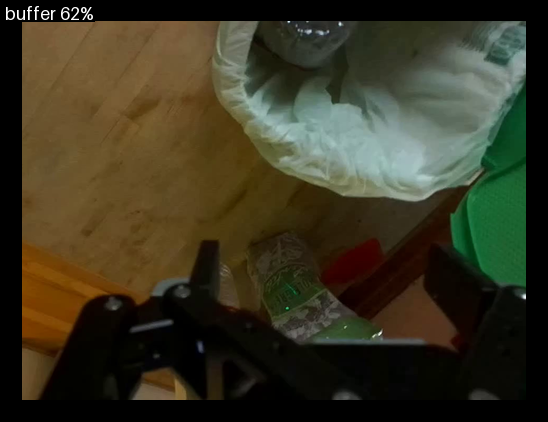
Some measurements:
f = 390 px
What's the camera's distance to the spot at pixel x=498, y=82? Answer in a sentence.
That's 270mm.
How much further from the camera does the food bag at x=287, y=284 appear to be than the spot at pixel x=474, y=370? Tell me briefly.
Roughly 377mm farther from the camera.
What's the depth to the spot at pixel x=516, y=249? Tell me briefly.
Estimated at 288mm.
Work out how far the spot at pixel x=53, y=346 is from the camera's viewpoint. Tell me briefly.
1655mm, roughly.
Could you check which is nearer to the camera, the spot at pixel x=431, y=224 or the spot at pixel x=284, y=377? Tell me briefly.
Closer: the spot at pixel x=284, y=377
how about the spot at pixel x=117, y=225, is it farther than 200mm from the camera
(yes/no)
Yes
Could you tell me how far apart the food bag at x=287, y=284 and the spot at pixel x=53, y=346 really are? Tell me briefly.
About 1644mm apart.
